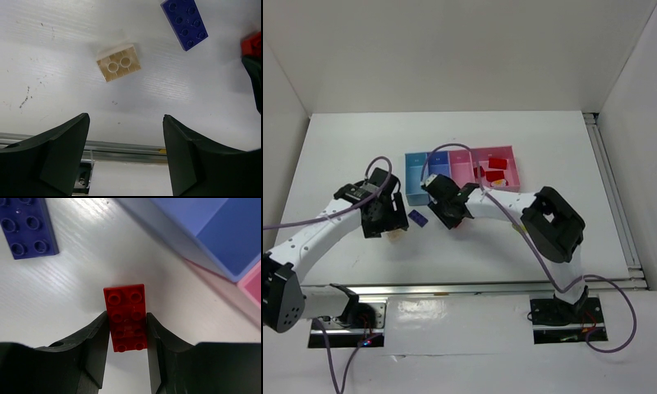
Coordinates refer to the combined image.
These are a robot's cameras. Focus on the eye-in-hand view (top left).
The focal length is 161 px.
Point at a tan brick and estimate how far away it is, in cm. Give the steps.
Location: (119, 62)
Edge pixels: (100, 69), (136, 55)
Apparent span = √((136 - 100)² + (69 - 55)²) = 39 px
True span ≈ 4.6 cm
Depth = focal length · true span / apparent span = 161 · 4.6 / 39 = 19.0 cm
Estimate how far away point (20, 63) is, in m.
0.194
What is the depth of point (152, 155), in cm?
31.6
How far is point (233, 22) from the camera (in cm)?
19.7
